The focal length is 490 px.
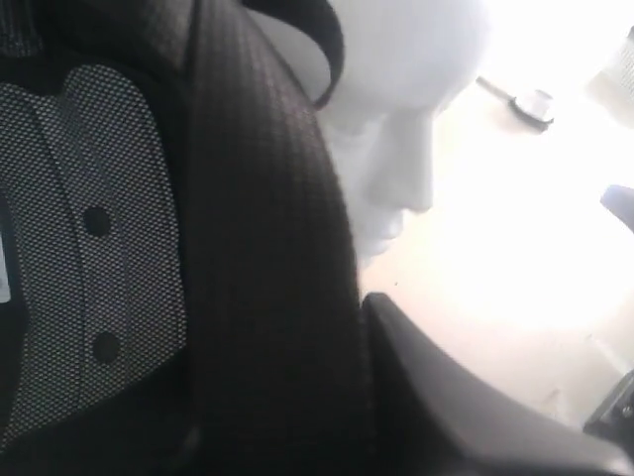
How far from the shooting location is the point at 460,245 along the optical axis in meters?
0.571

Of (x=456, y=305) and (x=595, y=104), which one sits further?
(x=595, y=104)

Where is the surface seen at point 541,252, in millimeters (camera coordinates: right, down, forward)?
(279, 45, 606)

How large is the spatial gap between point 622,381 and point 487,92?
1.601 feet

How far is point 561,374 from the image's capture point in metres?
0.501

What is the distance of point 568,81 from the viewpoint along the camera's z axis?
0.954m

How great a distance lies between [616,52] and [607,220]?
471 mm

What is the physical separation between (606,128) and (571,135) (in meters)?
0.112

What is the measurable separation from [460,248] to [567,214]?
0.208 meters

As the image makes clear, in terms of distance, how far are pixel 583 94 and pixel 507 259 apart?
1.767ft

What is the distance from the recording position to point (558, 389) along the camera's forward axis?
1.602ft

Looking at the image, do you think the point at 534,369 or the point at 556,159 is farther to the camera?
the point at 556,159

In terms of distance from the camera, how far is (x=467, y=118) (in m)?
0.744

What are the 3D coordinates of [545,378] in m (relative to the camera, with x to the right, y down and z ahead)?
(0.230, 0.163, 0.493)

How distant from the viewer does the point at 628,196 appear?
1.260 ft

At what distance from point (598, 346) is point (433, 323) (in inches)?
7.78

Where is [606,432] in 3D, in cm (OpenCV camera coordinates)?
(27.2, 20.3, 45.9)

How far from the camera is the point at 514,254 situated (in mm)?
590

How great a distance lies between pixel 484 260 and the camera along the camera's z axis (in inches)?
22.52

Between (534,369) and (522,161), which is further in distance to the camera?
(522,161)

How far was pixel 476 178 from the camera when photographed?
2.173 feet
